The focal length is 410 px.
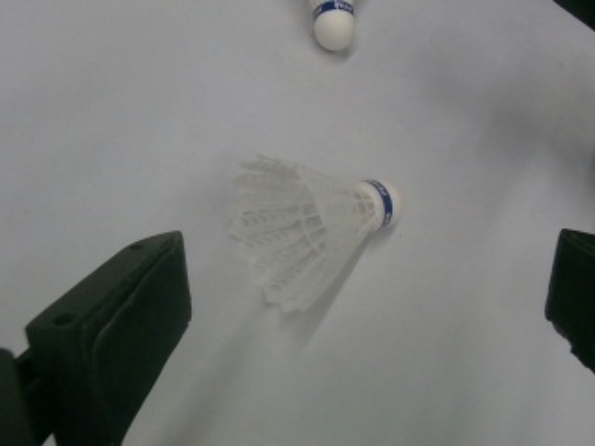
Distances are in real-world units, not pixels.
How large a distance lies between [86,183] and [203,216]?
0.053 metres

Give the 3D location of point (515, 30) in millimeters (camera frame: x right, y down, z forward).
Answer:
(184, -162, 324)

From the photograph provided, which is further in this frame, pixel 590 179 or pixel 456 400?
pixel 590 179

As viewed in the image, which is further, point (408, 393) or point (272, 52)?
point (272, 52)

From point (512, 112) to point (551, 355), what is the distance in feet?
0.556

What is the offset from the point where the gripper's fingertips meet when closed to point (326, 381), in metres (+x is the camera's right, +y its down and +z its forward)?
(-0.006, 0.061, 0.060)

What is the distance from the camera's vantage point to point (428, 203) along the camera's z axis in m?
0.227

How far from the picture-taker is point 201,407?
15.9 centimetres

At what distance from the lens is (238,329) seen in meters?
0.174

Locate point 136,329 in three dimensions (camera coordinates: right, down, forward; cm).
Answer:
(-2.9, 1.9, 7.4)

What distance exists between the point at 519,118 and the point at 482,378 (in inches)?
7.45

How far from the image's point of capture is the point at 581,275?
78 millimetres

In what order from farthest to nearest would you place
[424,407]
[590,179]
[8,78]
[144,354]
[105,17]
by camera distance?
[590,179] → [105,17] → [8,78] → [424,407] → [144,354]

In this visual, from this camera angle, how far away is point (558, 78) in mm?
310

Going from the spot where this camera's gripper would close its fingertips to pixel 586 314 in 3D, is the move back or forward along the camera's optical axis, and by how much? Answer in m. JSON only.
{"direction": "back", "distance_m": 0.037}

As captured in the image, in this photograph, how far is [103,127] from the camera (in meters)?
0.201

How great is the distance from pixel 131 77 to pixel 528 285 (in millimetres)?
245

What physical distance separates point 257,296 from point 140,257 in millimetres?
104

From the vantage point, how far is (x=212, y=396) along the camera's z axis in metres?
0.161

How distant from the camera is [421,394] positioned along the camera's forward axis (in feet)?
0.588

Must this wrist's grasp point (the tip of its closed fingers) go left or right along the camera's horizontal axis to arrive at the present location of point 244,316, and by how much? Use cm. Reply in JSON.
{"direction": "left", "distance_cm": 4.1}

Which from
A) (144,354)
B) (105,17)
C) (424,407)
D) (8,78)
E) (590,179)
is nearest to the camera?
(144,354)

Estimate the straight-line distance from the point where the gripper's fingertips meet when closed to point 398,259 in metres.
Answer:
0.101

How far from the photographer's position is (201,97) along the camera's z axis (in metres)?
0.222

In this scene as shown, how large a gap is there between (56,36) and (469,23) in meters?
0.286

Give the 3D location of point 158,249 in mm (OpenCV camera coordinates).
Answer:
(-28, 6, 86)
